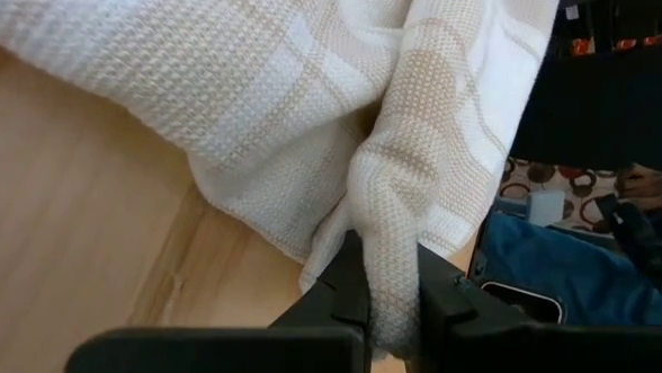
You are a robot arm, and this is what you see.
range to the spot at pixel column 166, row 234 (centimeters): 8
distance camera to the spot at pixel column 39, row 124 (centimeters): 6
less depth (the spot at pixel column 367, row 238 vs the spot at pixel column 57, row 134): spot at pixel column 57, row 134
viewer distance to the spot at pixel column 167, row 280 (centimeters): 8
